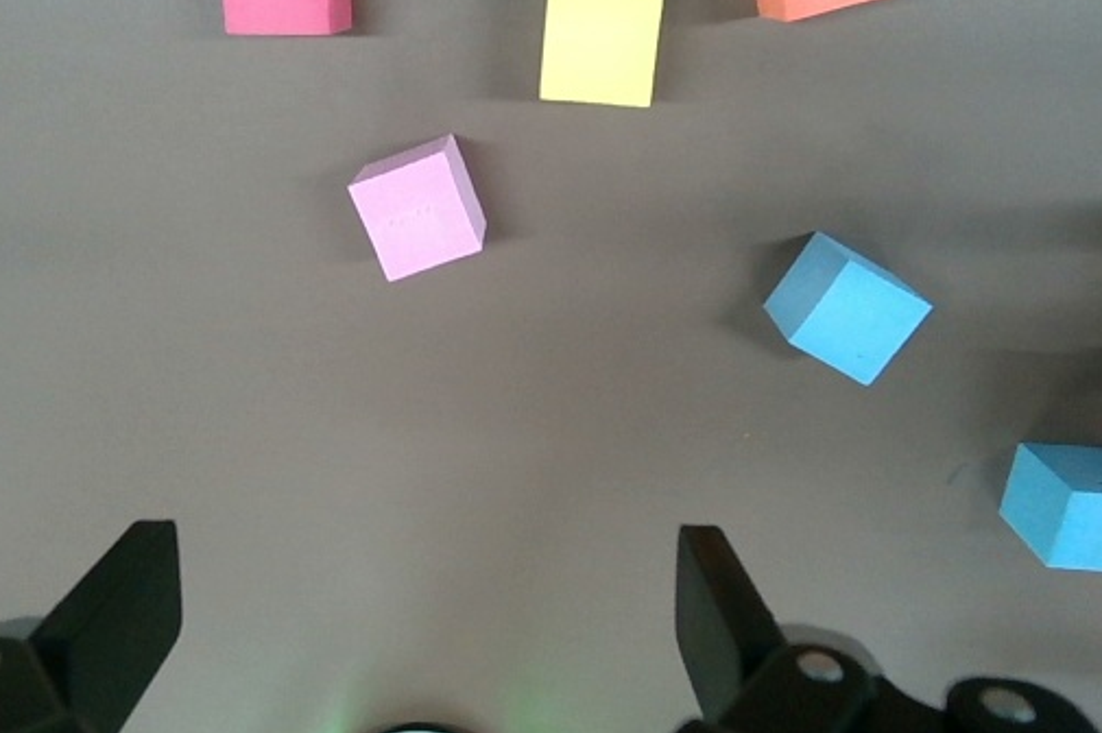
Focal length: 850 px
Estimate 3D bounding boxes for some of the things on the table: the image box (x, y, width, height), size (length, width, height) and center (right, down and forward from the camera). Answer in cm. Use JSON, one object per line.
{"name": "blue cube", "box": [766, 233, 166, 153], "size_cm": [6.7, 6.4, 6.2], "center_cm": [17.8, -4.2, 54.1]}

